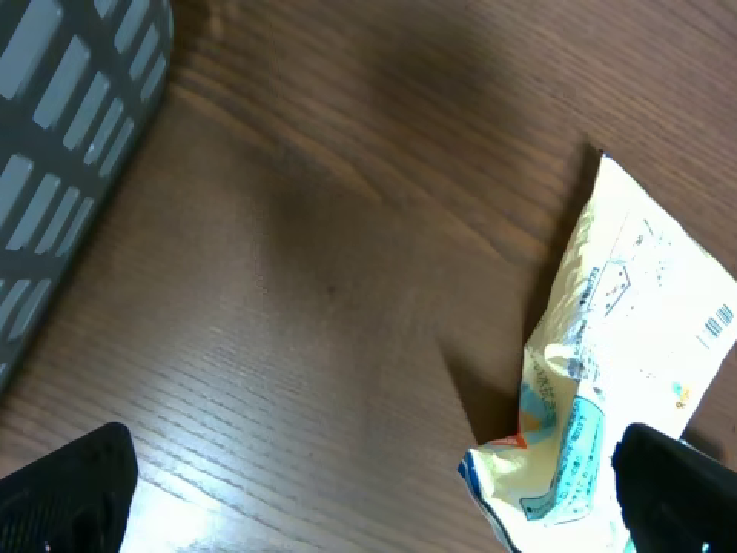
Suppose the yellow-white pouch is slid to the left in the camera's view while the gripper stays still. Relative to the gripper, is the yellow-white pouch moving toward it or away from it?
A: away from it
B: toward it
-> B
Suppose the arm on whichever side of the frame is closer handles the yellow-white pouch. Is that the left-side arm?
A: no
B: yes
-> A
